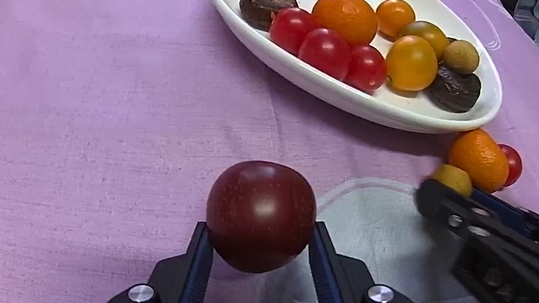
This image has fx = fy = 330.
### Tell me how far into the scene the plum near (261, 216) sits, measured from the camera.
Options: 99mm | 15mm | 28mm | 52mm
99mm

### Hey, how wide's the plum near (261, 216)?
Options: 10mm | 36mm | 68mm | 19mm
36mm

